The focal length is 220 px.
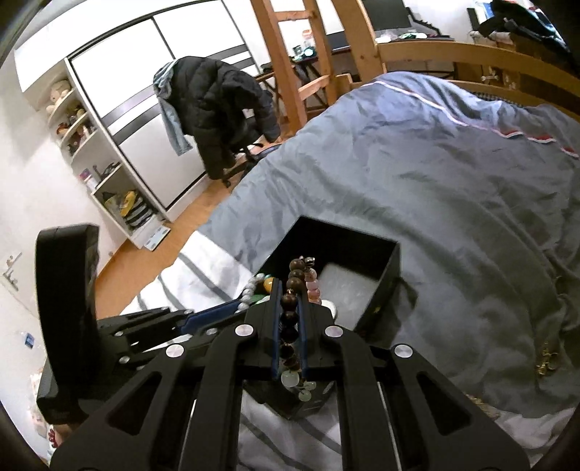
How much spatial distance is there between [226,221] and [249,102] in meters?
1.007

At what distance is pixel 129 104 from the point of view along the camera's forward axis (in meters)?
1.276

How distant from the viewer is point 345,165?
0.337m

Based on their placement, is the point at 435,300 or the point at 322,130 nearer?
the point at 435,300

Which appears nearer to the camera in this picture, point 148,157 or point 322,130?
point 322,130

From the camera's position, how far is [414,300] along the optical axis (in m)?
0.200

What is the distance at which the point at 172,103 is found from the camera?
106.2cm

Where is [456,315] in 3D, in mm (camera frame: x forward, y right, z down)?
(168, 167, 81)

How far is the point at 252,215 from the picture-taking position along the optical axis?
335 mm

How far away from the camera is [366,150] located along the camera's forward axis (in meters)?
0.357

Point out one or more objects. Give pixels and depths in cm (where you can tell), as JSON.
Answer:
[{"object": "box", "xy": [384, 275], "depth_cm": 16.9}, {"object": "dark brown bead bracelet", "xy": [290, 301]}, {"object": "pink bead bracelet", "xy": [313, 288]}]

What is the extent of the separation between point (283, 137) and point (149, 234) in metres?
1.635

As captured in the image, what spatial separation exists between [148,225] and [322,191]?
2019 millimetres

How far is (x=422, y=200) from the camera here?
0.255 meters

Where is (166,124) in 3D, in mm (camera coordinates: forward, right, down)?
(1149, -790, -703)

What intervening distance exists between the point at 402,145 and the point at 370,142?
6.0cm

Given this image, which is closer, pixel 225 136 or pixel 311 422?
pixel 311 422

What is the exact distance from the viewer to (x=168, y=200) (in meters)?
1.793
